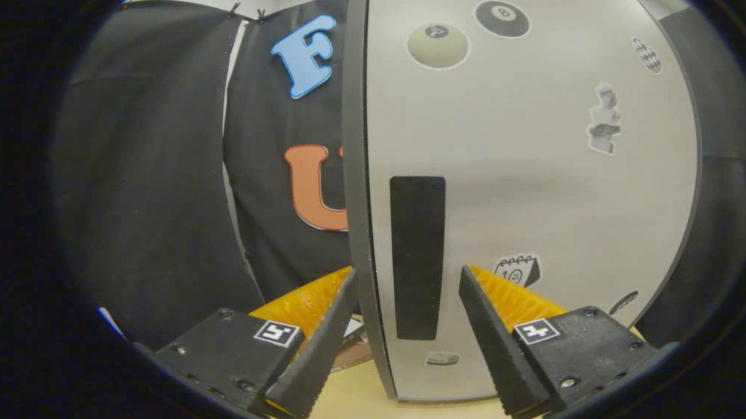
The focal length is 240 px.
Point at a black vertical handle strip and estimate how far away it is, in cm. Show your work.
Pixel: (417, 255)
Opposite edges: (392, 258), (443, 258)
Apparent span = 443 - 392 = 51 px
Actual span ~ 4.3 cm
Distance from the camera = focal length * actual span / apparent span = 240 * 4.3 / 51 = 20.2 cm
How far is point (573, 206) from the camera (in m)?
0.147
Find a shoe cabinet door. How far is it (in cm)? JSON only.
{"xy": [536, 188], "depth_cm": 15.4}
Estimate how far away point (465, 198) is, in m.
0.184
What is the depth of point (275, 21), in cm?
71.6
